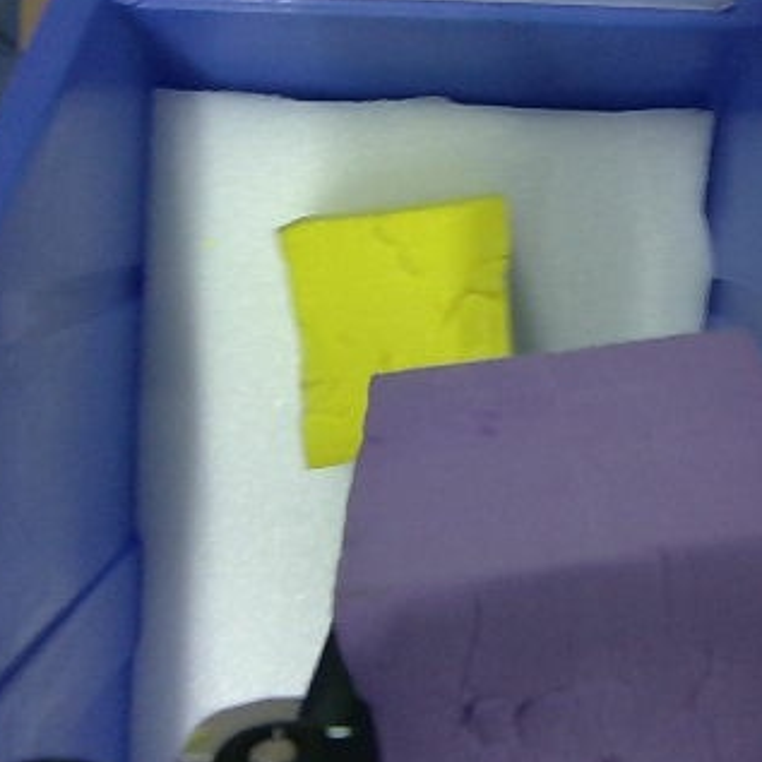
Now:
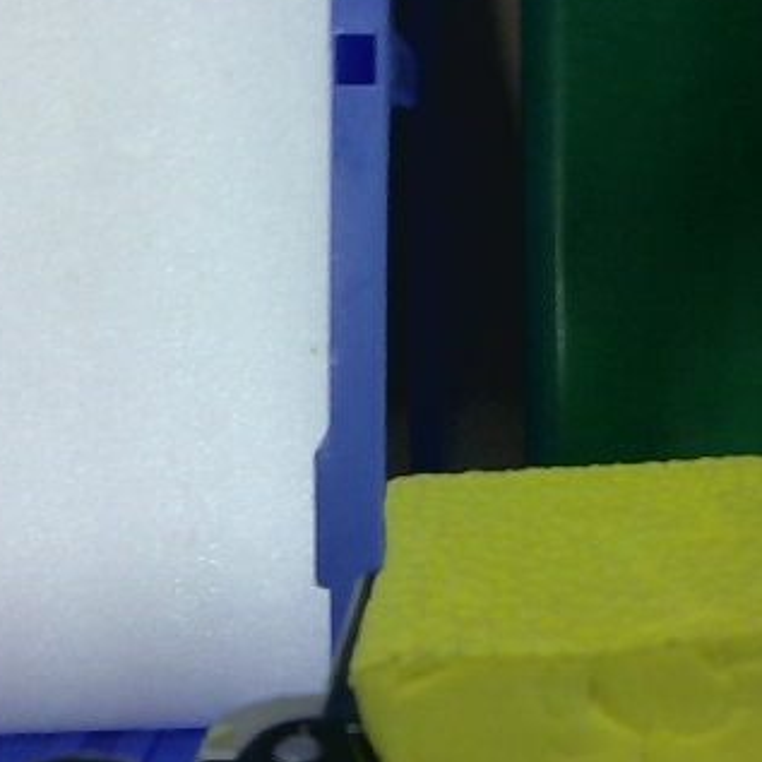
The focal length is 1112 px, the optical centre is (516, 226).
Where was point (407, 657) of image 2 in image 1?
moved
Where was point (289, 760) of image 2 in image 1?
on the gripper
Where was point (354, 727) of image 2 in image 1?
on the gripper
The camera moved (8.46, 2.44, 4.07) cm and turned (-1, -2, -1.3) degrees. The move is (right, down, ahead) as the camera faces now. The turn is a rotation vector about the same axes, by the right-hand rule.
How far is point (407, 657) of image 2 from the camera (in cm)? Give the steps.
Same point in image 1: it moved, so can't triangulate
Depth ≈ 11.5 cm
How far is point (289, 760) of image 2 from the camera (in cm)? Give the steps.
Same point in image 1: it moves with the camera, so can't triangulate
Depth ≈ 10.8 cm
